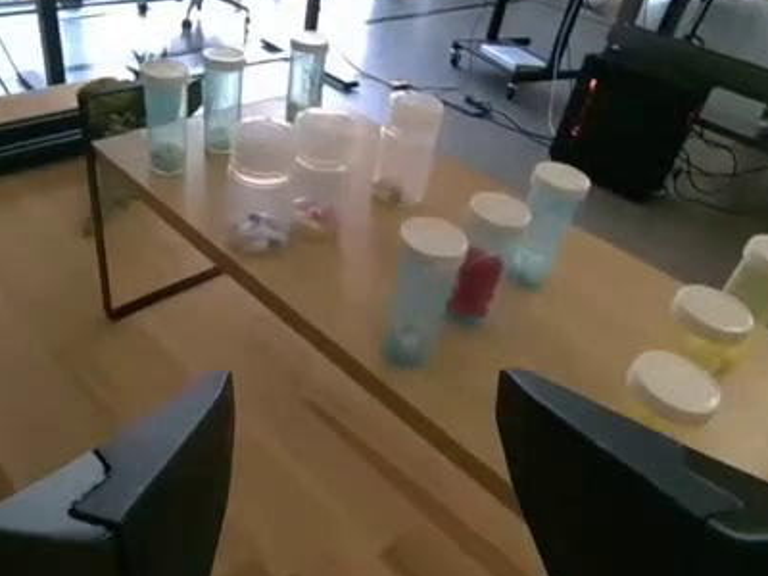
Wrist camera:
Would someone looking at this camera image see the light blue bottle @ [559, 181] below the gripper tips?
No.
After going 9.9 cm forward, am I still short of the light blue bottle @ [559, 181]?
Yes.
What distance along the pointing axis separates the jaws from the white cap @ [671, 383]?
Approx. 12.8 cm.
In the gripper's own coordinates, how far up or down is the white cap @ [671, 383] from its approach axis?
You'd move 7.0 cm down.
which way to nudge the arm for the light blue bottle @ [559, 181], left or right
Pretty sure it's right.
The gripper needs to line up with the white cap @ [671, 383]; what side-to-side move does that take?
It comes to 13.4 cm right.
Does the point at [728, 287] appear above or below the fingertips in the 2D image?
In the 2D image, the point at [728, 287] is above the fingertips.
